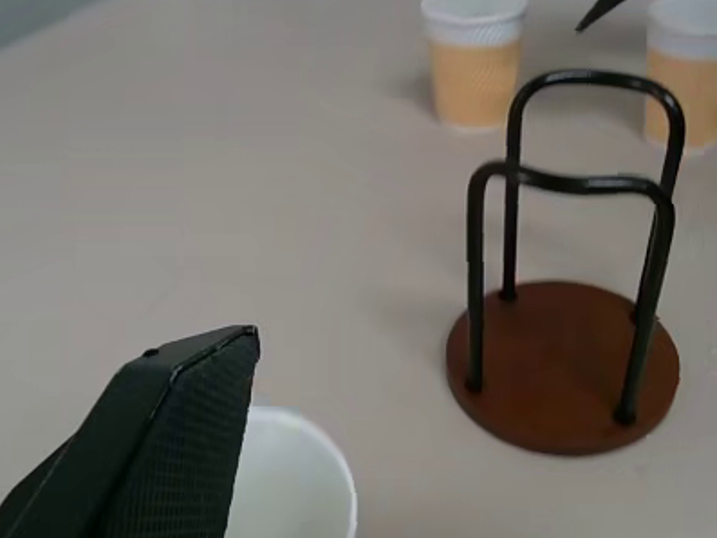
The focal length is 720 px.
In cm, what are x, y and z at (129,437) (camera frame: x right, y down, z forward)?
(-2.1, 1.6, 6.8)

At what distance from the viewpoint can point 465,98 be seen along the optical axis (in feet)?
1.589

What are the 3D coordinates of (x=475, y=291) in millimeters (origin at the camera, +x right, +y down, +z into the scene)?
(45, 9, 274)

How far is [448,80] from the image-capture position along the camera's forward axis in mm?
484

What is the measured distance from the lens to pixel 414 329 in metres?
0.345

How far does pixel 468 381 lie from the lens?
0.295m

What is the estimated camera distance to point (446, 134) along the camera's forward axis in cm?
49.3

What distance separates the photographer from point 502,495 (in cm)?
26.8

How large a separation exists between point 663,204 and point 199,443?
180mm

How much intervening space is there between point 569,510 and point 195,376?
21.7cm

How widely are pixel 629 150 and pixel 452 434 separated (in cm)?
25.9

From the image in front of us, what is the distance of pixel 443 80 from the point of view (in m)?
0.489

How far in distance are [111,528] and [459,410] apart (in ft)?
0.832

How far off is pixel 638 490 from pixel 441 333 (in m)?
0.117

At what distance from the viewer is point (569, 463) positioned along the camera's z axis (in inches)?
10.82

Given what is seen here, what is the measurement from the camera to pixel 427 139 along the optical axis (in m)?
0.489

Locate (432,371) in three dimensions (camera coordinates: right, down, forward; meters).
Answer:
(0.034, 0.047, 0.323)
